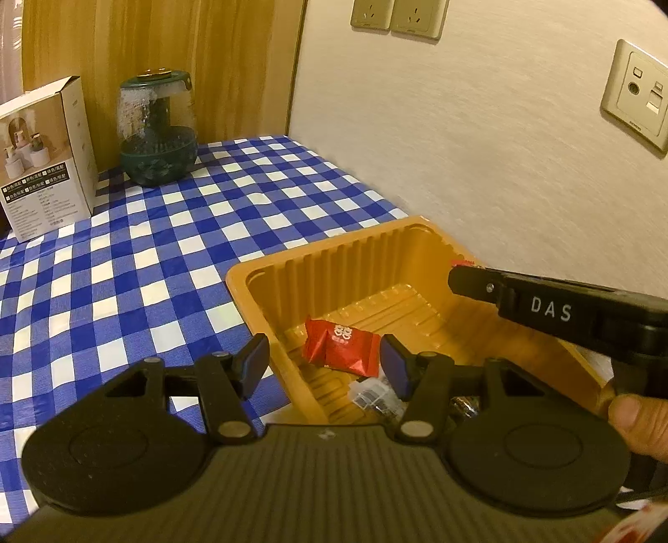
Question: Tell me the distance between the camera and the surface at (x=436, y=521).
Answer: Approx. 3.5 centimeters

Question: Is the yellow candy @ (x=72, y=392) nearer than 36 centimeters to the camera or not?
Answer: No yellow candy in this image

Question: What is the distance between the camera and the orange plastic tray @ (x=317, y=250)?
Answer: Approx. 24.7 centimeters

